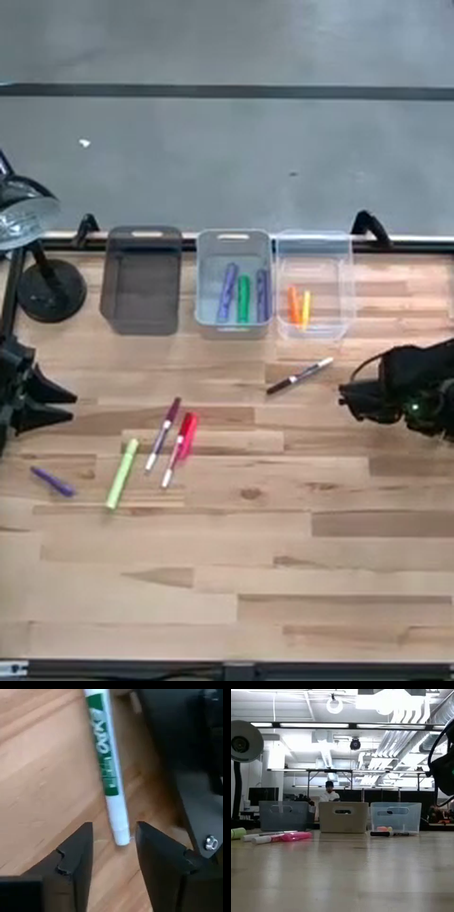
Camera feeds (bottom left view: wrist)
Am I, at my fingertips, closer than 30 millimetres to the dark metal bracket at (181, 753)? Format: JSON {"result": false}
